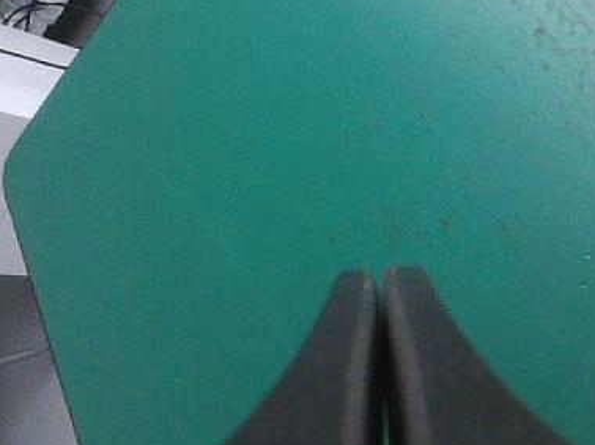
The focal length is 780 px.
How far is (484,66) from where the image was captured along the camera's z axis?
1.287 feet

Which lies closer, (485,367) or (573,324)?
(485,367)

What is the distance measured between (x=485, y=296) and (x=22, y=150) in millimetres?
475

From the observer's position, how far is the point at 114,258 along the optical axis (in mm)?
591

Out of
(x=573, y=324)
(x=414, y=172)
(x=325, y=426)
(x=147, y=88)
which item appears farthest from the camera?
(x=147, y=88)

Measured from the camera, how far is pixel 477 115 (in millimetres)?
392

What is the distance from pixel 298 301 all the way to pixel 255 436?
384 mm

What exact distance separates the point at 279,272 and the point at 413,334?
38.1 centimetres

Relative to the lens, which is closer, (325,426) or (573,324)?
(325,426)

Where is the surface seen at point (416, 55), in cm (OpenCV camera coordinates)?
(6.6, -9.3, 42.4)

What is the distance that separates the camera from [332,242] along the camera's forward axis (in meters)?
0.450

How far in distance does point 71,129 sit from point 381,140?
324 millimetres

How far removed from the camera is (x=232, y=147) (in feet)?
1.704

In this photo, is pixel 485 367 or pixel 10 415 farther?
pixel 10 415

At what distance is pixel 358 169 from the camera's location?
443 mm

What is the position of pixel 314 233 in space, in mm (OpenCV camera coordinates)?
(10, 6, 461)

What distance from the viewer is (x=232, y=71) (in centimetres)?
52.9

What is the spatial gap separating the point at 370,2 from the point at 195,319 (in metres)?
0.231

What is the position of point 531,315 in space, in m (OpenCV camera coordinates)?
(0.108, 0.043, 0.361)

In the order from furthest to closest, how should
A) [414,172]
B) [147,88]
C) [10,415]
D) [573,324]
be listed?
[10,415] > [147,88] > [414,172] > [573,324]

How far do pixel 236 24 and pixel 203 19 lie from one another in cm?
3.7

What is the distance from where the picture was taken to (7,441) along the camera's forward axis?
2174 millimetres

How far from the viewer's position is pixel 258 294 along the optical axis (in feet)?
1.591
